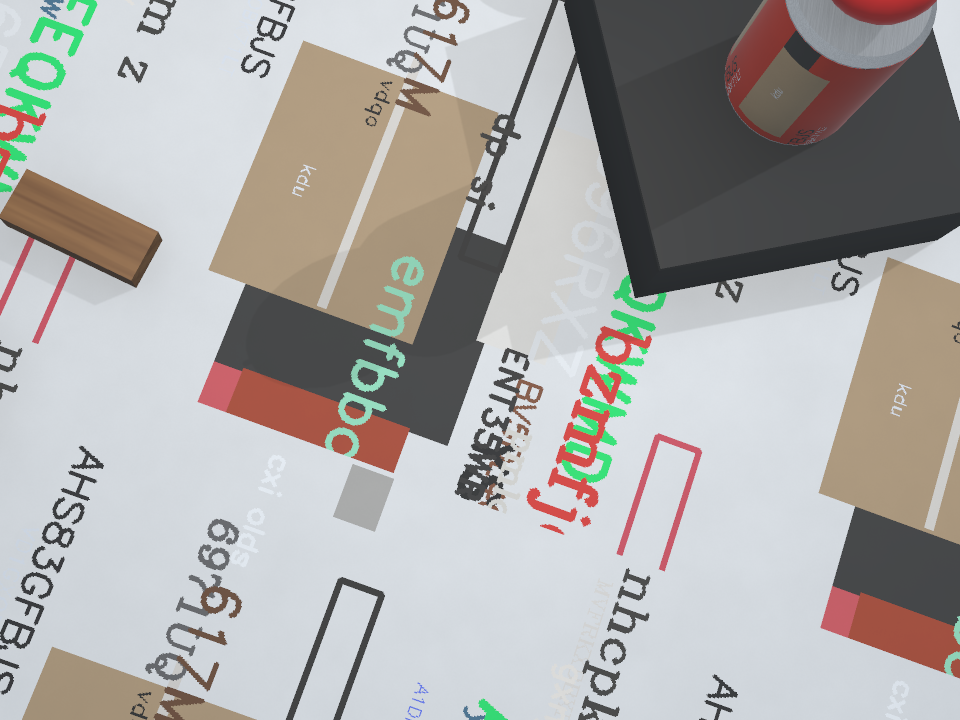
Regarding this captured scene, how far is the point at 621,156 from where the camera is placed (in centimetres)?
72.0

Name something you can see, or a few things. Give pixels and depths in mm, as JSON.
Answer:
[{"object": "can", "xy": [813, 66], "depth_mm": 619}]

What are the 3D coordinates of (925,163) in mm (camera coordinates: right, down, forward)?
(245, -108, 716)

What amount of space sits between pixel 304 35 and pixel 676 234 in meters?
0.251

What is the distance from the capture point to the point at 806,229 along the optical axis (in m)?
0.702

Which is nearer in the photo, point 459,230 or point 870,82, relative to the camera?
point 870,82

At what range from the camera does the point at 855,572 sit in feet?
2.403

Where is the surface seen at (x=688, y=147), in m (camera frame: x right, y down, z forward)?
(0.113, -0.115, 0.705)

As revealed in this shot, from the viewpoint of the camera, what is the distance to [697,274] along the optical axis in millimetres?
721

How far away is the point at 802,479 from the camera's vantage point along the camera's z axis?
29.12 inches

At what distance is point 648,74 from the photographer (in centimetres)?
71.1

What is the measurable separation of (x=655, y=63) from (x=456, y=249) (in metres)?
0.151

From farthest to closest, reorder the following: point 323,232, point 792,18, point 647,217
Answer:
point 323,232
point 647,217
point 792,18

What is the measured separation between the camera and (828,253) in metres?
0.743

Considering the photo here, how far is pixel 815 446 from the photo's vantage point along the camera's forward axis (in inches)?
29.30

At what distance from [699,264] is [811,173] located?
0.268 ft

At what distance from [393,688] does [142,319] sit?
0.244 metres

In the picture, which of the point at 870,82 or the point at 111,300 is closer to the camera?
the point at 870,82
